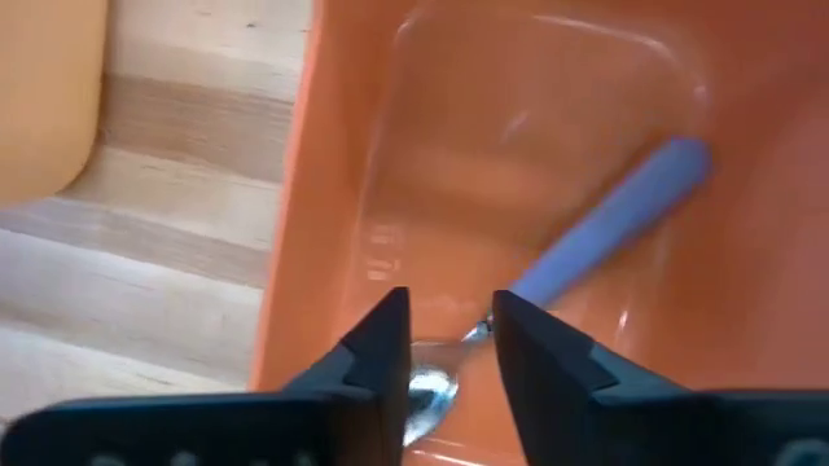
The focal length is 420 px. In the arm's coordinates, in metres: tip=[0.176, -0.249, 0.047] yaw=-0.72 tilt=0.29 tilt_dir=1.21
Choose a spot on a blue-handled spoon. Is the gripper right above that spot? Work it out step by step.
Blue-handled spoon: at (609, 227)
Where the gripper would land: (465, 268)
Error right in the image ~ 0.053 m
Error up in the image ~ 0.017 m
Image right, in the arm's axes = (cos(yaw), sin(yaw)) = (cos(-0.72), sin(-0.72)) = (0.752, -0.659)
Image up, in the arm's axes = (-sin(yaw), cos(yaw)) = (0.659, 0.752)
Move = error right * image right + error up * image up = 0.053 * (0.752, -0.659) + 0.017 * (0.659, 0.752) = (0.051, -0.022) m
Goal = tip + move = (0.176, -0.249) + (0.051, -0.022) = (0.227, -0.271) m
Distance to move = sqrt(0.051**2 + (-0.022)**2) = 0.056 m
Lined up (within 0.02 m)? 0.056 >= 0.02, so no
